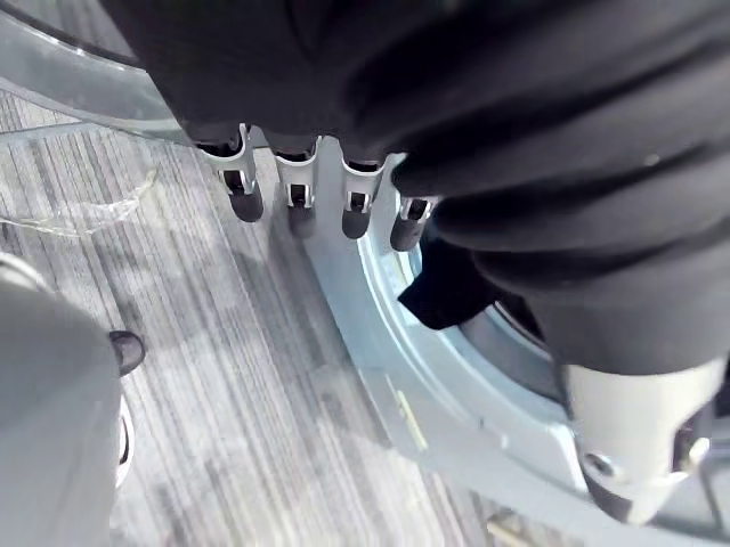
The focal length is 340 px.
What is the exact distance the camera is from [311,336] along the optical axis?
69.2 cm

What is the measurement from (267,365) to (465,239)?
61.1 cm

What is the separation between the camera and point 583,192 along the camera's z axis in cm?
8.1

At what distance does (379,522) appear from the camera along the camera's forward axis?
71.1 centimetres

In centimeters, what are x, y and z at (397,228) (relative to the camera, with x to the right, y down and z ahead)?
(1.2, -3.0, 18.5)

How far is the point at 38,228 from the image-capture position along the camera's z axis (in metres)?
0.526

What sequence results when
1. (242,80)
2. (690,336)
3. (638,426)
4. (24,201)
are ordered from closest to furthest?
(242,80)
(690,336)
(638,426)
(24,201)

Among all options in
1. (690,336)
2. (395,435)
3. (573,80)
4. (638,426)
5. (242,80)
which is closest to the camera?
(573,80)

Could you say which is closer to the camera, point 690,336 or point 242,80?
point 242,80

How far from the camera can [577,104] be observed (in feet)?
0.181

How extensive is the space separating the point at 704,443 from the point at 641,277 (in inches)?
4.71

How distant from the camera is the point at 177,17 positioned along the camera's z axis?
0.212 feet

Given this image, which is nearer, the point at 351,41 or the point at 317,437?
the point at 351,41

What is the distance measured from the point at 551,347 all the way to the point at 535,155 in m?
0.101

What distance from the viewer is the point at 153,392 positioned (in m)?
0.563

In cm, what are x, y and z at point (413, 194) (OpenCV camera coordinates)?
(1.0, -2.4, 9.0)

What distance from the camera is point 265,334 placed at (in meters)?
0.653

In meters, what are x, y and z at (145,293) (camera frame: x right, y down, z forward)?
(-0.381, 0.015, 0.575)

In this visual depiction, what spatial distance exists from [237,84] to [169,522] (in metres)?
0.706

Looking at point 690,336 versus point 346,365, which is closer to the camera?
point 690,336

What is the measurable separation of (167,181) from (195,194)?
48mm

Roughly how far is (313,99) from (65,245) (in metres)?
0.658

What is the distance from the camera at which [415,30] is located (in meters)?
0.056
